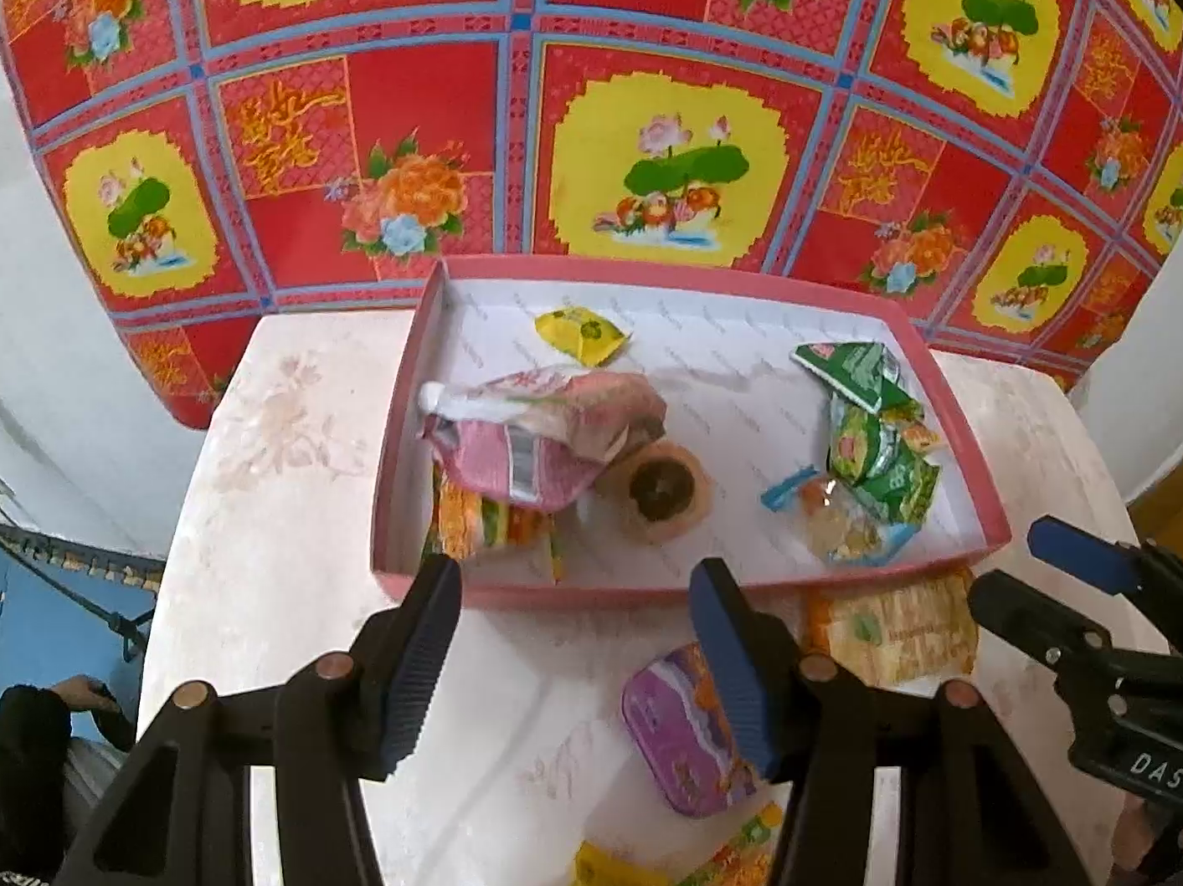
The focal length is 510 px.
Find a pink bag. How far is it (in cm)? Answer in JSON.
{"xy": [542, 432], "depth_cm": 15.5}
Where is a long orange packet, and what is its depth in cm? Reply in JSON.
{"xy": [894, 632], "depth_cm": 16.0}
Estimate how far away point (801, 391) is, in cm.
25.7
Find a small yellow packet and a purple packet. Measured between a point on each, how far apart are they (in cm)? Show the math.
Small yellow packet: pixel (580, 335), depth: about 24.0 cm
Purple packet: pixel (676, 733), depth: about 14.2 cm
Gap in the image plane: about 14.6 cm
Depth gap = 24.0 - 14.2 = 9.8 cm
Straight-line distance = sqrt(gap in the image plane^2 + depth gap^2) = sqrt(14.6^2 + 9.8^2) = 17.6 cm
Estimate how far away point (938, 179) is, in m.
0.206
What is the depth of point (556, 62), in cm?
17.1
